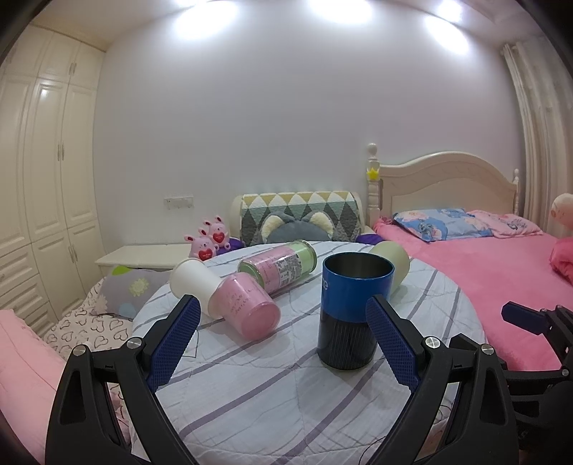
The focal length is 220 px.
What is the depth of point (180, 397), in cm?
15.0
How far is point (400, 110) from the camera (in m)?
1.148
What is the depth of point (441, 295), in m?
0.280
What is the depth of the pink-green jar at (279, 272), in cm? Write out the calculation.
Actual span ≈ 6.8 cm
Opposite edges: (271, 248), (285, 286)
Span in the image = √((285 - 271)² + (286 - 248)²) = 40 px
Distance from the camera = focal length × actual span / span in the image = 220 × 6.8 / 40 = 37.4 cm
